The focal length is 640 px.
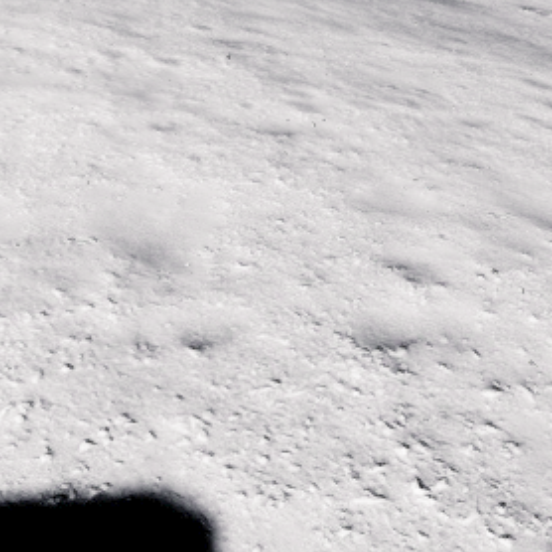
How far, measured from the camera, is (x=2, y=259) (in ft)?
18.0

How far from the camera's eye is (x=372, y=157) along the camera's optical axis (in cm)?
777

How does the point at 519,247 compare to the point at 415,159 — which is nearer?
the point at 519,247

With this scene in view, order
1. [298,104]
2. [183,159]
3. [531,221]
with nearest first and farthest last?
[531,221] < [183,159] < [298,104]

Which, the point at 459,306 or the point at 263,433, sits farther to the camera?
the point at 459,306

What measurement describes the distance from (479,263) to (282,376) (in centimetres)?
244

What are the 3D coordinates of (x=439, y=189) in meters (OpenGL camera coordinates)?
(1.79, 0.90, -7.15)

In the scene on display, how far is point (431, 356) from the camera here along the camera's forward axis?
4.64 metres

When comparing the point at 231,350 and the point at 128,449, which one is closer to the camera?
the point at 128,449

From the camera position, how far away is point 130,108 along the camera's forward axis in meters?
8.65

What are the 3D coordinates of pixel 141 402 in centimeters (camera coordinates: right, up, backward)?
(-88, -84, -411)

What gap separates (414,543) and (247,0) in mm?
13695

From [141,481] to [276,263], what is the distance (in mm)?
2574

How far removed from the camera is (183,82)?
31.7ft

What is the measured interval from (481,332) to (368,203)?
2236 mm

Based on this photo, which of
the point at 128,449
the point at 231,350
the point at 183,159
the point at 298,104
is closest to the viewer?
the point at 128,449

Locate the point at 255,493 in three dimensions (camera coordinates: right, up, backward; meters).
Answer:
(-0.12, -1.26, -3.51)

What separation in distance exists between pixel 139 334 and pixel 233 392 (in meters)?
0.93

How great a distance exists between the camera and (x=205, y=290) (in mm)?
5233

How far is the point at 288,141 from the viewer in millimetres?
8001

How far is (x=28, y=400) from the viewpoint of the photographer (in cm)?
408

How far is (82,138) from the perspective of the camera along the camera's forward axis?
773cm

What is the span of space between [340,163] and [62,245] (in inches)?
131
